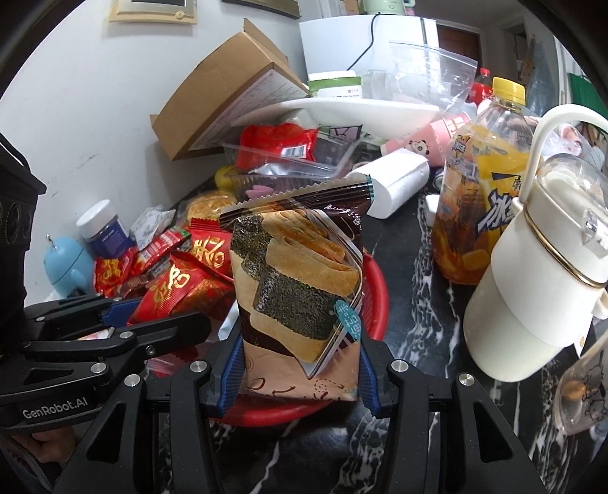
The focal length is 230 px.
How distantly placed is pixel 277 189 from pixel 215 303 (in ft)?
0.808

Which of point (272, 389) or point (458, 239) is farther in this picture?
point (458, 239)

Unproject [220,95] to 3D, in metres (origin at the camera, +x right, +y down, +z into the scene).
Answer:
(-0.113, -0.234, 0.260)

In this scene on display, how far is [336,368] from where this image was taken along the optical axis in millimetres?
88

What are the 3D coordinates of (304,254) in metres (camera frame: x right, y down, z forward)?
(0.002, -0.002, 0.089)

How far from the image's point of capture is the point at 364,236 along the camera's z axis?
0.274m

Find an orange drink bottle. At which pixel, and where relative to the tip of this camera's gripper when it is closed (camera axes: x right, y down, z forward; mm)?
(475, 190), offset (131, -88, 4)

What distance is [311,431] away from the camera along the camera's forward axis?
0.132 m

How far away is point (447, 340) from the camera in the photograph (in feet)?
0.530

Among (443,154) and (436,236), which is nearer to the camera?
(436,236)

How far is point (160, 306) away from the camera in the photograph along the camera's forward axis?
108 mm

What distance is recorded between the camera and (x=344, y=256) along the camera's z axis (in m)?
0.086

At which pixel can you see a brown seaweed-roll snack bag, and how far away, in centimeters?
[300,289], 9.0 centimeters

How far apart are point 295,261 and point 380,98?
1.710 feet

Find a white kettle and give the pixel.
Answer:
(540, 277)

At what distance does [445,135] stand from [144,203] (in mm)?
560

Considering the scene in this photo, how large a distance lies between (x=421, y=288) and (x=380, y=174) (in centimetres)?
15.1

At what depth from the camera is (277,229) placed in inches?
3.54

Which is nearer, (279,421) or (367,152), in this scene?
(279,421)

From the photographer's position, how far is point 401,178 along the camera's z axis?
0.884 feet
